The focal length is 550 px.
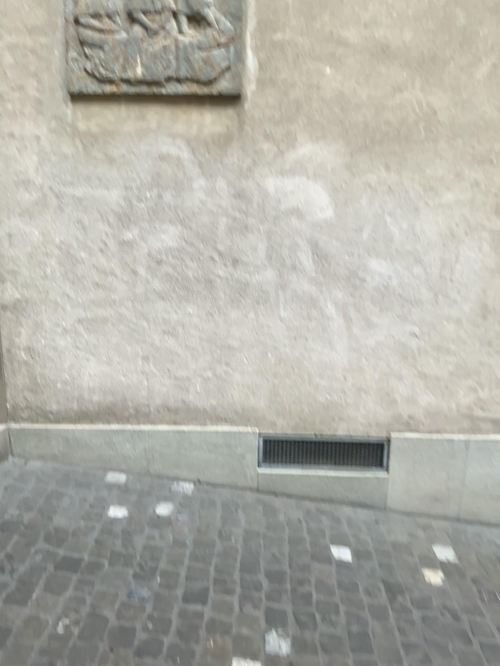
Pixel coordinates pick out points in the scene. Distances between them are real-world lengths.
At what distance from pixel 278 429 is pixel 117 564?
0.99 meters

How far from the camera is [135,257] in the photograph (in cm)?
266

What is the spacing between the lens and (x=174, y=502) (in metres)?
2.78

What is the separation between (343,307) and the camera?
2664 millimetres

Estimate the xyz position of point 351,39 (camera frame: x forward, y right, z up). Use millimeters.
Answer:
(2414, 449, 1255)

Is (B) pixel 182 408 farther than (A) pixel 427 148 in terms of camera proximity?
Yes

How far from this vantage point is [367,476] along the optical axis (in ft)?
9.32

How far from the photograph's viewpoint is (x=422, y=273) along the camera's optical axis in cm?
261

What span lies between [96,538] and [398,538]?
4.82ft

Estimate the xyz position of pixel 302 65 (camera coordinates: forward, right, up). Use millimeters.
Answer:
(2445, 235, 1156)

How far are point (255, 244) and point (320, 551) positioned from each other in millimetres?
1476

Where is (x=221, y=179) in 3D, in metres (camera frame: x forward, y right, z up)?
(2.56, -0.13, 0.68)

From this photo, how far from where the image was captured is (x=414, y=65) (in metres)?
2.43

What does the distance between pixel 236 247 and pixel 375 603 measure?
1671mm

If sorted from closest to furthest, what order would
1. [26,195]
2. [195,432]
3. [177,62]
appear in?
[177,62], [26,195], [195,432]

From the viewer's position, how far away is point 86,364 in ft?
9.10

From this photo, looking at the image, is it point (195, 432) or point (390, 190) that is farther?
point (195, 432)

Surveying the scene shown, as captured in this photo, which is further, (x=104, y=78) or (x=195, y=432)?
(x=195, y=432)

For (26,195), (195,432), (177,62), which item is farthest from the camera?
(195,432)

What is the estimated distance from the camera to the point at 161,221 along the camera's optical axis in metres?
2.61

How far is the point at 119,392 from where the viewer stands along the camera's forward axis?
2801mm

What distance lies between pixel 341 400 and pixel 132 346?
3.53 ft

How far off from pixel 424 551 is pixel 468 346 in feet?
3.37
